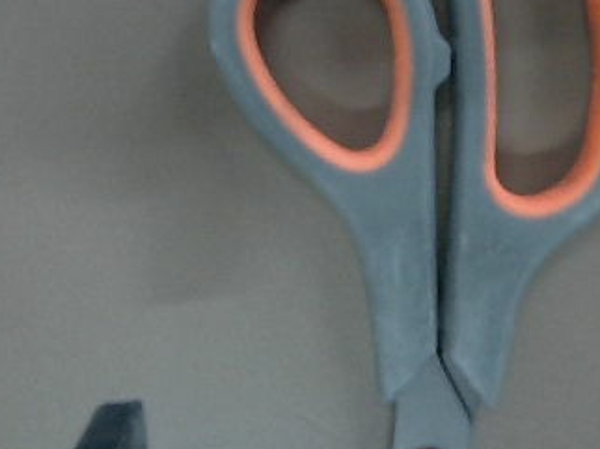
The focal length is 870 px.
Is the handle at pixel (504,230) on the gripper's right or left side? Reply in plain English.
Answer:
In the photo, the handle at pixel (504,230) is found to the right of the gripper.
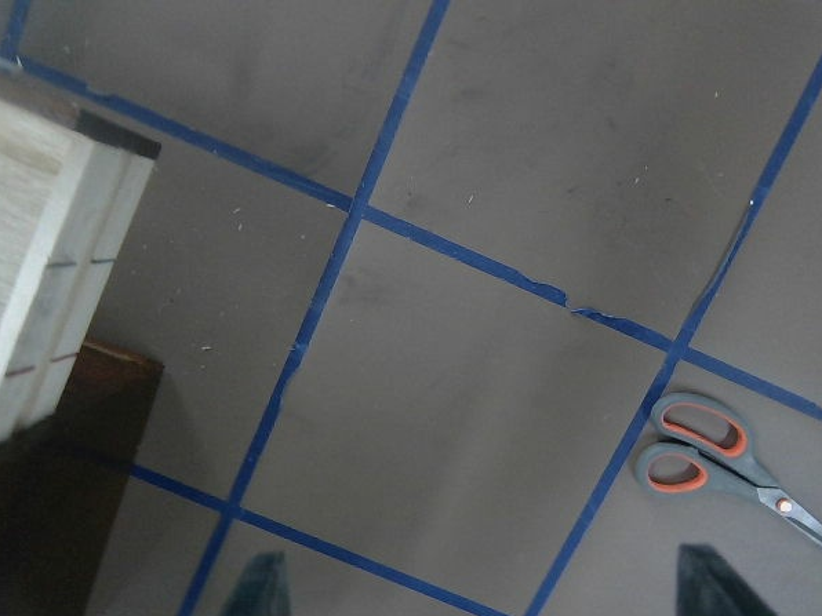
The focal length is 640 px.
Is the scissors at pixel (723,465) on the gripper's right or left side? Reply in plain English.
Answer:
In the photo, the scissors at pixel (723,465) is found to the right of the gripper.
